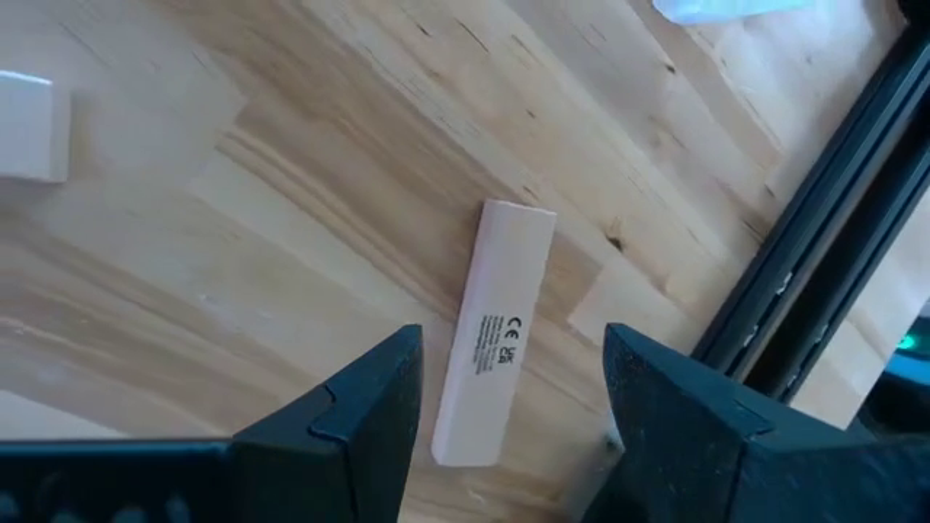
Calculate the gripper-frame translation, excluding approach, that aligns the gripper with the small pale cube at (34, 99). (Unit: centimeters) Left 13.7cm, up 5.3cm.
how far do I still have to push forward to be even with the small pale cube at (34, 99)
(Unit: centimeters) 4.6cm.
